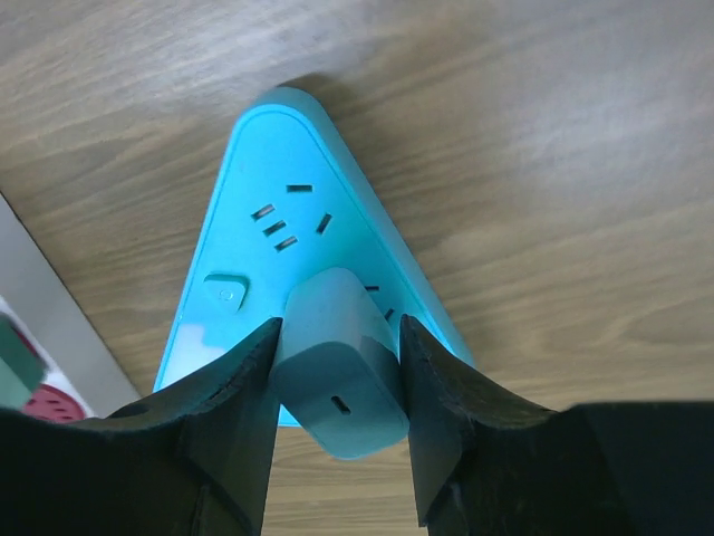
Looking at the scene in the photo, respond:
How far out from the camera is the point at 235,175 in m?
0.13

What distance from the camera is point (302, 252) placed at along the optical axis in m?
0.15

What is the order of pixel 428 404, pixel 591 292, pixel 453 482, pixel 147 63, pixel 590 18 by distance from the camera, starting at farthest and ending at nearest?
pixel 591 292 > pixel 147 63 > pixel 590 18 > pixel 428 404 > pixel 453 482

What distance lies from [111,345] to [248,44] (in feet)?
0.57

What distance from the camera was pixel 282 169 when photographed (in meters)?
0.13

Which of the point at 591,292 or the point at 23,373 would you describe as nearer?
the point at 591,292

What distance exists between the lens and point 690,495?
3.0 centimetres

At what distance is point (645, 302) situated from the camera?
17.8 centimetres

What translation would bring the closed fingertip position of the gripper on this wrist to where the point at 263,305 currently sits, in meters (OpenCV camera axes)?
(-0.029, -0.007, 0.008)

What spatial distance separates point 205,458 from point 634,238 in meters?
0.16

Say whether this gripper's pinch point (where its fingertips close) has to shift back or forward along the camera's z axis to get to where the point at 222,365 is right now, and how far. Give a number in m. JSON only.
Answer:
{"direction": "back", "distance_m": 0.046}

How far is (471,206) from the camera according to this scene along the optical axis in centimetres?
16.5

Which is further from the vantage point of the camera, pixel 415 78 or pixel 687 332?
pixel 687 332

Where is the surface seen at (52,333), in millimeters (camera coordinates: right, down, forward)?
(-150, 30, 213)

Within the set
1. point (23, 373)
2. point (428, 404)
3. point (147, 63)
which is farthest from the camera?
point (23, 373)

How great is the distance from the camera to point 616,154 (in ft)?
0.49

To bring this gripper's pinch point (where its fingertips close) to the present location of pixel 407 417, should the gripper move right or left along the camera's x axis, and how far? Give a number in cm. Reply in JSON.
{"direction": "right", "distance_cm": 1.9}

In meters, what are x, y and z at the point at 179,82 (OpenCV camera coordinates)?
(-0.063, -0.066, 0.153)

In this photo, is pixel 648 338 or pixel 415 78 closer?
pixel 415 78

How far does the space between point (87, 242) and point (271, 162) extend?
0.388 ft

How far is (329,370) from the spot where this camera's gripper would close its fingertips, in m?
0.03

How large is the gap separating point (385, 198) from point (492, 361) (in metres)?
0.10

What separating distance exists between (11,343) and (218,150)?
0.436 feet

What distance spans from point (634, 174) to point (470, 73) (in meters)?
0.07

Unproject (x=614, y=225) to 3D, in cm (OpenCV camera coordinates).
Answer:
(9.4, -1.7, 16.2)

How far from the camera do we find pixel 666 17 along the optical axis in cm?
12.6

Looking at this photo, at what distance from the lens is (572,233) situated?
0.17 metres
